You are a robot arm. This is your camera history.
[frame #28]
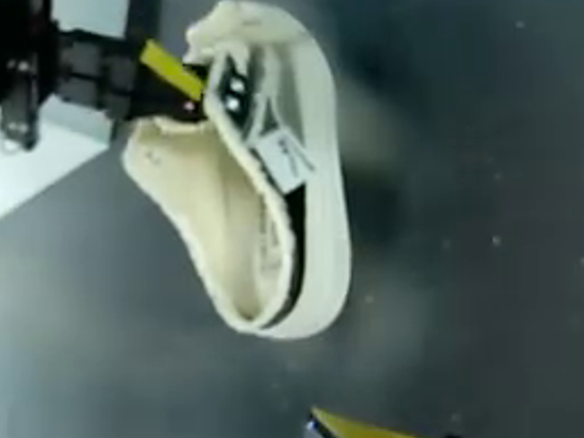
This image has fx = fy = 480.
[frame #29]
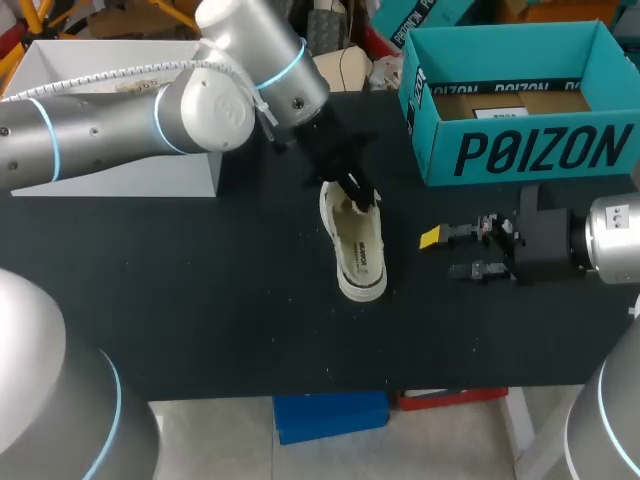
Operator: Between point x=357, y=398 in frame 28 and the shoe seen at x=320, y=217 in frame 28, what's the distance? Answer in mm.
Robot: ~104 mm.
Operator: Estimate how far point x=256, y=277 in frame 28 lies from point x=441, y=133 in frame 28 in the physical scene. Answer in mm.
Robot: ~142 mm.
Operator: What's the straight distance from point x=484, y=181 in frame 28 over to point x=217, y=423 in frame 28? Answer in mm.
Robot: ~234 mm.
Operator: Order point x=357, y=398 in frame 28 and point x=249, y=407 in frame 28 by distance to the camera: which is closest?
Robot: Point x=357, y=398 in frame 28.
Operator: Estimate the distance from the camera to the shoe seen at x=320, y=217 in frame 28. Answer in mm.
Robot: ~281 mm.
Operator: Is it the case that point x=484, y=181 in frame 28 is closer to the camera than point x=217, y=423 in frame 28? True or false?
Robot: True.
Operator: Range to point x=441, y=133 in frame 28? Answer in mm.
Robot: ~276 mm.
